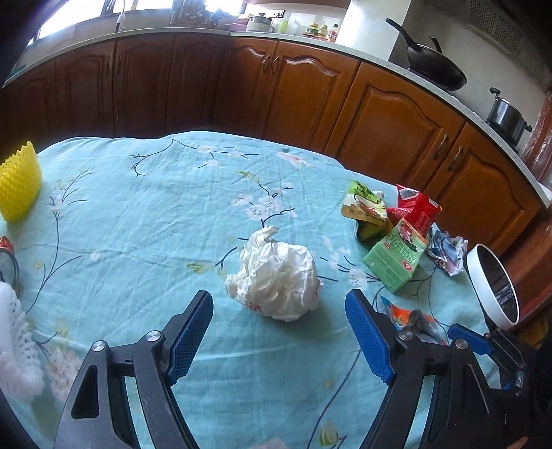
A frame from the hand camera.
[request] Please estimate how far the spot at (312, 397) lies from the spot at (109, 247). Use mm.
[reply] The real-world distance between the spot at (312, 397) and the spot at (109, 247) is approximately 216 millimetres.
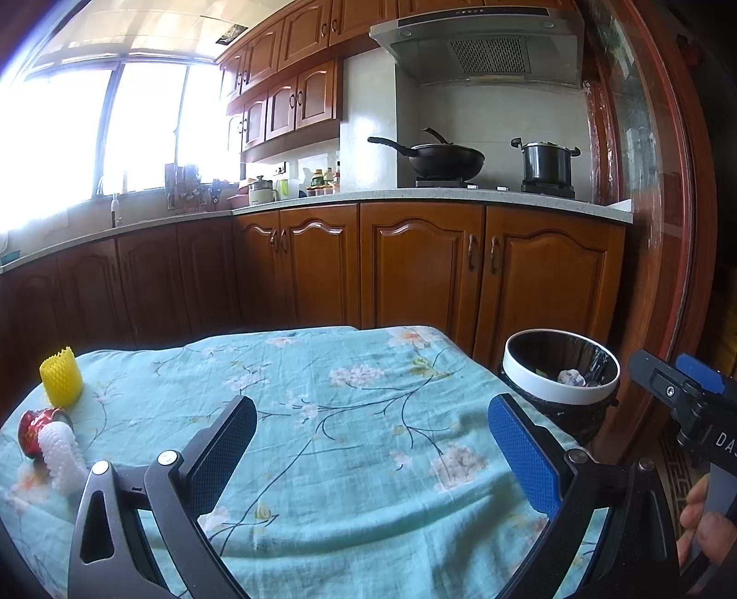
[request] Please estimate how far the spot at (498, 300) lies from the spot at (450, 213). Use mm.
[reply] The real-world distance between the spot at (498, 300) and the spot at (450, 213) is approximately 313 millimetres.
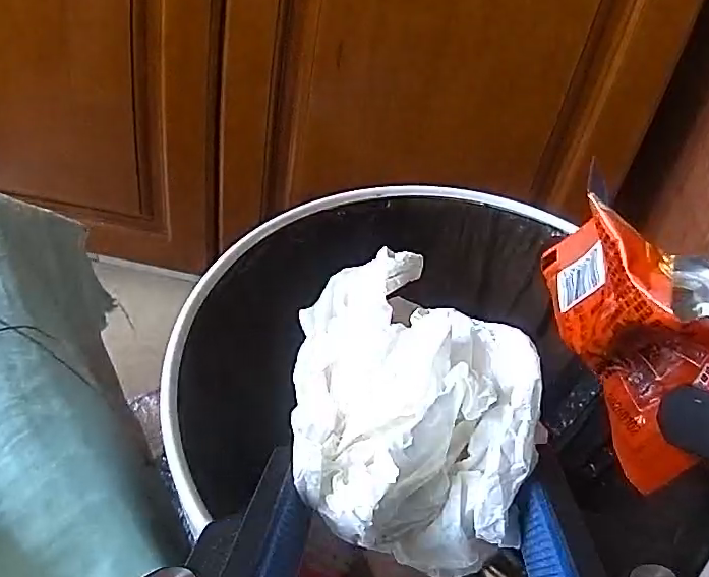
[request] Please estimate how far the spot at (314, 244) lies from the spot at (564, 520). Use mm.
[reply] The real-world distance between the spot at (314, 244) and the spot at (564, 520) is approximately 187 millimetres.
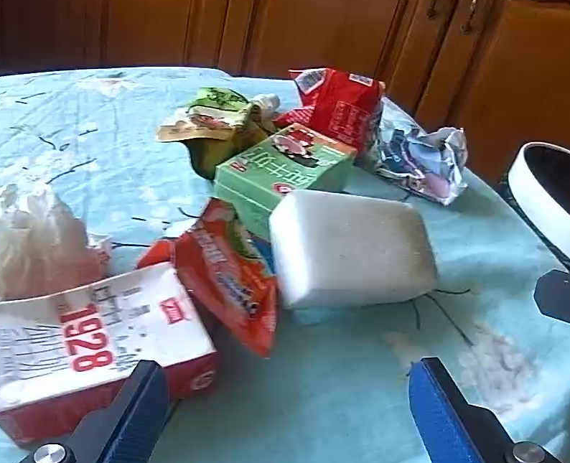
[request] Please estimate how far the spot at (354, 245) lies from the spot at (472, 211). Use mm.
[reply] The real-world distance between the spot at (354, 245) and the spot at (472, 211) is approximately 168 millimetres.
